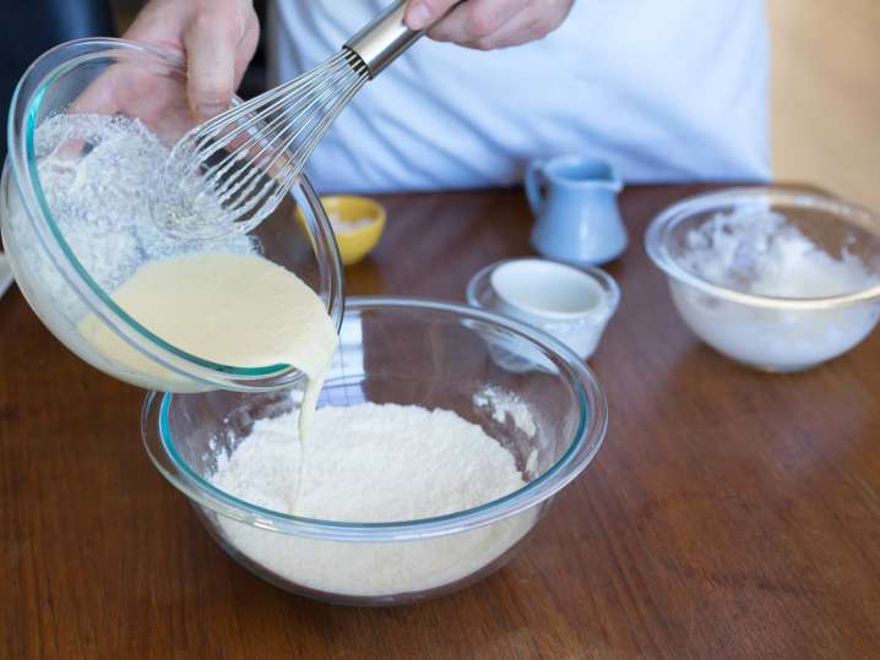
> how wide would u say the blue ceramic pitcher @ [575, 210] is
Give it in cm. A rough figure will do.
8 cm
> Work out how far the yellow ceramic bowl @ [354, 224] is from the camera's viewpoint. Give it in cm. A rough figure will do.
121 cm
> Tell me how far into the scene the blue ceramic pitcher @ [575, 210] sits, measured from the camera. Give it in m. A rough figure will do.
1.17 m
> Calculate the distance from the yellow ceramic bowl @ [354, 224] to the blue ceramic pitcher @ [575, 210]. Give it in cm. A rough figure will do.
18 cm
